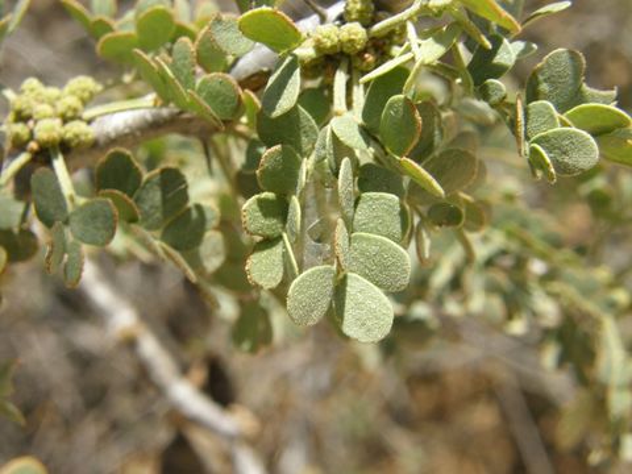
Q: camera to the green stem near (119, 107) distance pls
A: About 15.8 centimeters.
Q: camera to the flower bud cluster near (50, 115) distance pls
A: About 15.9 centimeters.
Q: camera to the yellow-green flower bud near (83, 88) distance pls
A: About 16.6 centimeters.
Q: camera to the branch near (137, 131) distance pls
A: About 16.3 centimeters.
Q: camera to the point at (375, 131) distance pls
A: About 13.8 centimeters.
